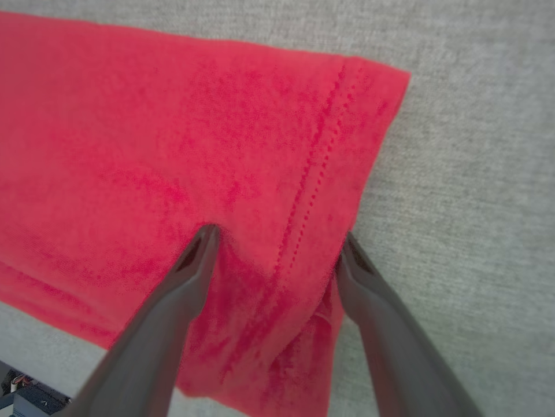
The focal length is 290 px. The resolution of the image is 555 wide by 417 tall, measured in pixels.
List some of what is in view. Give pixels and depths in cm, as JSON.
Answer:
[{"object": "hem", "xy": [315, 156], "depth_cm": 8.9}]

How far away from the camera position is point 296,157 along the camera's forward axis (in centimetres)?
9.1

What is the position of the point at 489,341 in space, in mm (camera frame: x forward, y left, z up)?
(92, -68, -43)

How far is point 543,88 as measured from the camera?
8.0cm

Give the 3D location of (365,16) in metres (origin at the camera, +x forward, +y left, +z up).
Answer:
(0.087, -0.027, 0.059)

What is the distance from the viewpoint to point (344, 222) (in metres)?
0.092

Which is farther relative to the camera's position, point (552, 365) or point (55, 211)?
point (55, 211)

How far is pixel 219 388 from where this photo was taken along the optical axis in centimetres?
11.1

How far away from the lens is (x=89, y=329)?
0.133 m

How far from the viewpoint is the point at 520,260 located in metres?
0.087

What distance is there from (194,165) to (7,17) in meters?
0.112

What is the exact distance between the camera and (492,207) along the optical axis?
8.7 centimetres

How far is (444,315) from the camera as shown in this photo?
0.309 ft

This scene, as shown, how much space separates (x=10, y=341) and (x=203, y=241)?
167 mm

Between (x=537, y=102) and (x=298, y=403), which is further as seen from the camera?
(x=298, y=403)

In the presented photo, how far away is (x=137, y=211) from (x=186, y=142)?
0.117ft

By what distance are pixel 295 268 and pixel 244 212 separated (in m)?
0.026
